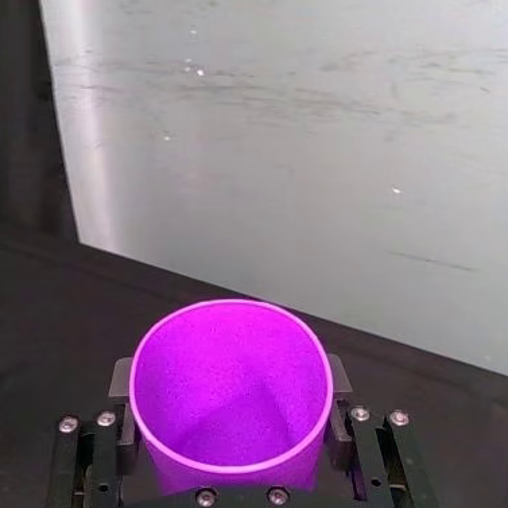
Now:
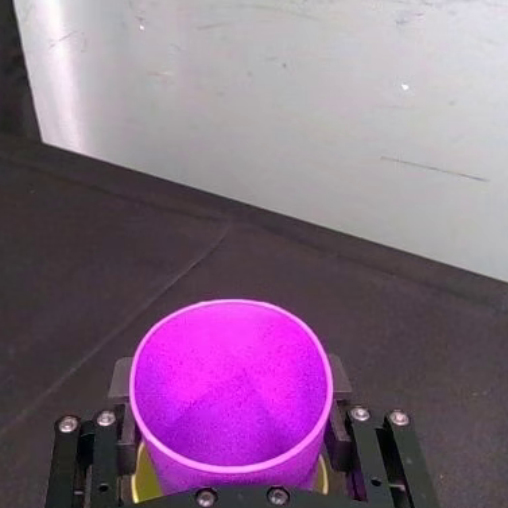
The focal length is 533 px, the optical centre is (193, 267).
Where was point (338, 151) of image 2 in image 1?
[343, 244]
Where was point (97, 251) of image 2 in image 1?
[133, 342]
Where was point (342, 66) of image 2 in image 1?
[342, 173]
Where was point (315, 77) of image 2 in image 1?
[319, 182]
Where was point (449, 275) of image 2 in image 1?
[431, 361]
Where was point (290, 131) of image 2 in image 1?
[299, 227]
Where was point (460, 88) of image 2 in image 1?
[443, 192]
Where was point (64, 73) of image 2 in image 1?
[98, 175]
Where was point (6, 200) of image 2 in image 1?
[54, 297]
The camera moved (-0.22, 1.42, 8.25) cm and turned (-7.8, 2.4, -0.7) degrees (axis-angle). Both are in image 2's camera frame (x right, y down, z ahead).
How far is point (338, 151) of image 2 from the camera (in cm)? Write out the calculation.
Match in image 1: (343, 244)
Lens distortion: small
Corrected for the turn = (343, 244) rotated by (7.8, -2.4, 0.7) degrees = (322, 173)
Parallax in y = 173 - 151 = 22 px
Pixels from centre = 173 - 267 = -94 px
Depth = (focal length * move down - pixels from centre * move ahead) / parallax = (533 * 1.42 - (-94) * 8.25) / 22 = (756.86 - (-775.5)) / 22 = 1532.36 / 22 = 69.7 cm
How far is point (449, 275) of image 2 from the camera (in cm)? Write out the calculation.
Match in image 1: (431, 361)
Lens distortion: small
Corrected for the turn = (431, 361) rotated by (7.8, -2.4, 0.7) degrees = (401, 289)
Parallax in x = 401 - 449 = -48 px
Pixels from centre = 401 - 193 = 208 px
Depth = (focal length * move right - pixels from centre * move ahead) / parallax = (533 * (-0.22) - 208 * 8.25) / (-48) = (-117.26 - 1716) / (-48) = -1833.26 / (-48) = 38.2 cm
